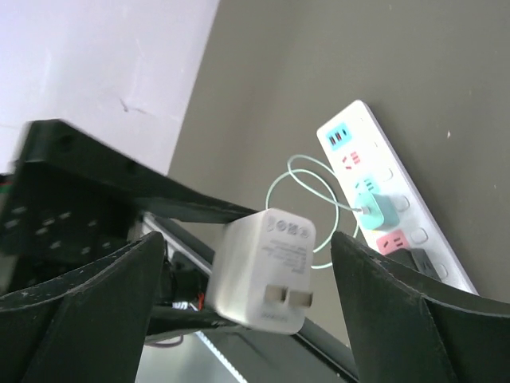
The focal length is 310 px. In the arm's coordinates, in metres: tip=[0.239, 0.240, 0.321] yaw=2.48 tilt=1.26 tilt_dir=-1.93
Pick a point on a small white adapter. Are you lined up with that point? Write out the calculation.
Small white adapter: at (259, 281)
Spot straight below the gripper: (247, 236)
Gap right in the image ≈ 0.007 m
Gap up in the image ≈ -0.021 m
Image right, in the arm's axes = (cos(yaw), sin(yaw)) = (cos(2.48), sin(2.48)) = (-0.789, 0.614)
Image up, in the arm's axes = (-sin(yaw), cos(yaw)) = (-0.614, -0.789)
Move = gap right × image right + gap up × image up = 0.007 × (-0.789, 0.614) + (-0.021) × (-0.614, -0.789) = (0.007, 0.021) m
New position = tip + move = (0.239, 0.240) + (0.007, 0.021) = (0.246, 0.261) m
Length of the move = √(0.007² + 0.021²) = 0.022 m
Lined up (within 0.02 m)? 0.022 ≥ 0.02, so no
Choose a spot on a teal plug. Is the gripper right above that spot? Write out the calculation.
Teal plug: at (381, 217)
Spot straight below the gripper: (247, 236)
Gap right in the image ≈ -0.019 m (measured in the arm's xy plane; from this camera angle, the point appears right of the landing spot)
Gap up in the image ≈ 0.045 m
Image right, in the arm's axes = (cos(yaw), sin(yaw)) = (cos(2.48), sin(2.48)) = (-0.789, 0.614)
Image up, in the arm's axes = (-sin(yaw), cos(yaw)) = (-0.614, -0.789)
Move = gap right × image right + gap up × image up = -0.019 × (-0.789, 0.614) + 0.045 × (-0.614, -0.789) = (-0.013, -0.047) m
New position = tip + move = (0.239, 0.240) + (-0.013, -0.047) = (0.226, 0.193) m
Length of the move = √((-0.013)² + (-0.047)²) = 0.049 m
Lined up (within 0.02 m)? 0.049 ≥ 0.02, so no
